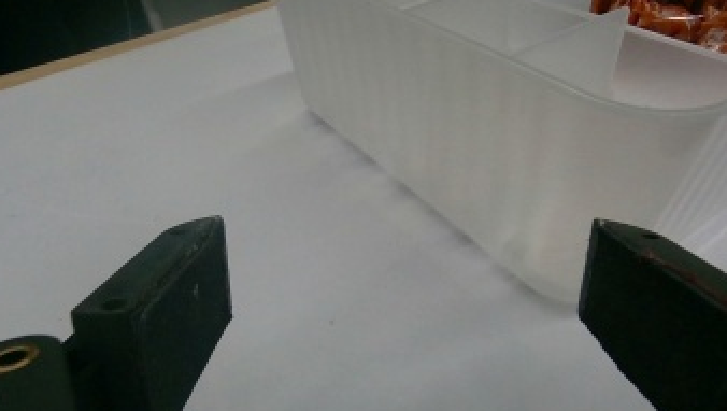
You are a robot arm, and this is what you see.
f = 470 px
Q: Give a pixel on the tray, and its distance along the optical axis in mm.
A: x=508, y=143, 158 millimetres
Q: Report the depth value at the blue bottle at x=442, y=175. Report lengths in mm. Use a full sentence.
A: This image doesn't seem to have a blue bottle in it.
